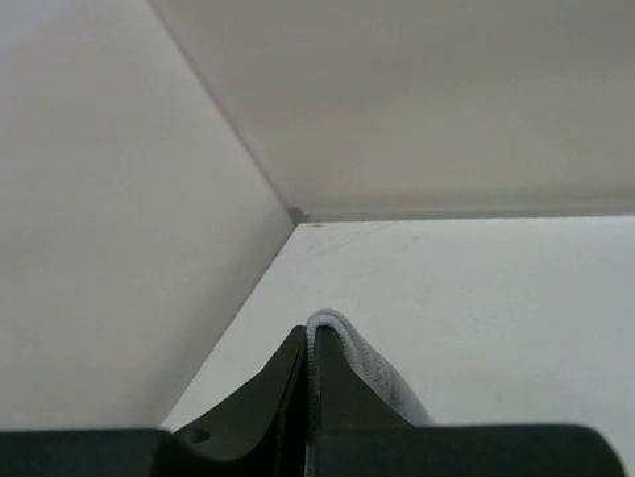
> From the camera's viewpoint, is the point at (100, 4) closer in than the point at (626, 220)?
Nope.
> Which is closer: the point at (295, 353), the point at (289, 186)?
The point at (295, 353) is nearer the lens.
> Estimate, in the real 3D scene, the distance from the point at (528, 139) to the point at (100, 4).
approx 690 mm
